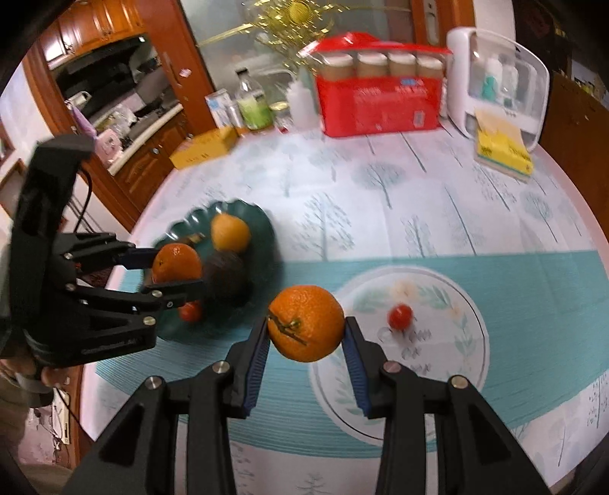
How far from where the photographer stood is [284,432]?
0.619ft

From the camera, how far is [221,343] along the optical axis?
0.845 feet

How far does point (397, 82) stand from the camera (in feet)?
1.073

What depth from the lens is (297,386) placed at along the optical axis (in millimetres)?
216

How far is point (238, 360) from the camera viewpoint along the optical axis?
8.6 centimetres

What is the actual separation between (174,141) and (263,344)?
1867 millimetres

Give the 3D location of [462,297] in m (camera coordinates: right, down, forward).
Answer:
(0.183, 0.041, 0.226)

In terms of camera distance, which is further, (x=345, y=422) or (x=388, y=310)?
(x=388, y=310)

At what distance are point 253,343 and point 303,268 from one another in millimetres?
200

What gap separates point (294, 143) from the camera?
0.484 m

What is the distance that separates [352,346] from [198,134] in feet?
2.741

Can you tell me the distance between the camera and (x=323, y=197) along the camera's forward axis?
0.360 meters

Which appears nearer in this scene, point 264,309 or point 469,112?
point 264,309

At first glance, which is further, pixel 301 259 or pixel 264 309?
pixel 301 259

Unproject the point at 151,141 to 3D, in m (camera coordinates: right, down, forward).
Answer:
(-1.034, -0.806, 1.153)

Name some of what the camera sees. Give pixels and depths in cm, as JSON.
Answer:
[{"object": "white floral plate", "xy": [468, 335], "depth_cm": 20.1}]

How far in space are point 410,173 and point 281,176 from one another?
236mm

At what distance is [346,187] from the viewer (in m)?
0.362
